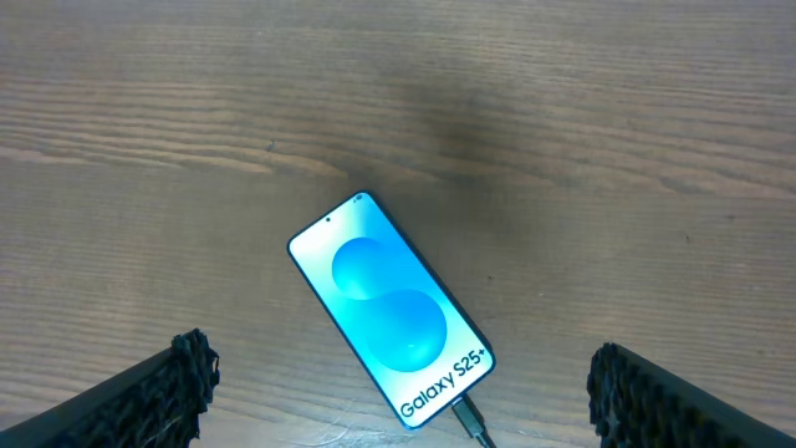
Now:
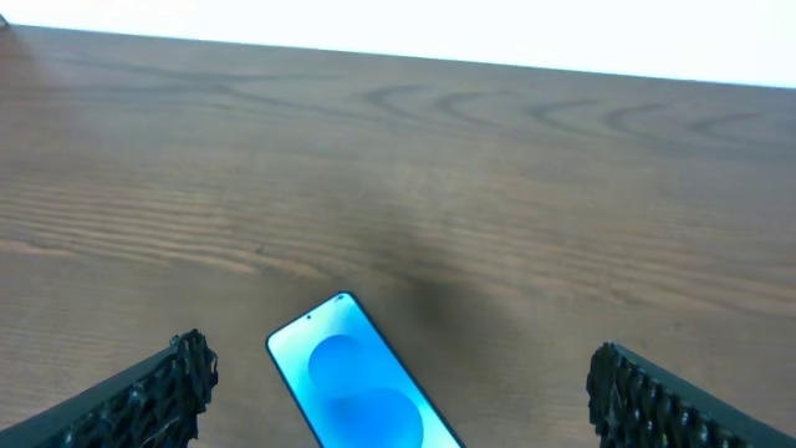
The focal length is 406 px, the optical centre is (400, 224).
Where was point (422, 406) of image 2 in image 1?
[444, 304]
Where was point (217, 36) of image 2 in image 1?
out of view
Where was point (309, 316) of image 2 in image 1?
[328, 218]
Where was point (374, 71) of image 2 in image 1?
out of view
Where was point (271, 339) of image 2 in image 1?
[292, 242]
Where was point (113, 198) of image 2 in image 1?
[110, 95]
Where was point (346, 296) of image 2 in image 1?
[365, 196]
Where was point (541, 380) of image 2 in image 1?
[571, 277]
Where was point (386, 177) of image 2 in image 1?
[404, 49]
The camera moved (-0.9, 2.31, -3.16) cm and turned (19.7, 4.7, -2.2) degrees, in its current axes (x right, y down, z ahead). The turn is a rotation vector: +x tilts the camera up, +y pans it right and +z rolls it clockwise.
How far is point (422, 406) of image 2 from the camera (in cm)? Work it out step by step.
Same point in image 1: (444, 304)
Lens distortion: small
Corrected for the turn = (444, 304) rotated by (-19.7, -4.7, 2.2) degrees = (408, 467)
Disparity in y = 467 - 406 = 61 px
Pixels from centre = 467 - 224 = 243 px
Depth = (focal length * move down - pixels from centre * move ahead) / disparity = (406 * 2.31 - 243 * (-3.16)) / 61 = (937.86 - (-767.88)) / 61 = 1705.74 / 61 = 28.0 cm
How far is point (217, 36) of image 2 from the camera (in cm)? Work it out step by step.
Same point in image 1: out of view, so can't triangulate
Depth by eye ~ 54.5 cm
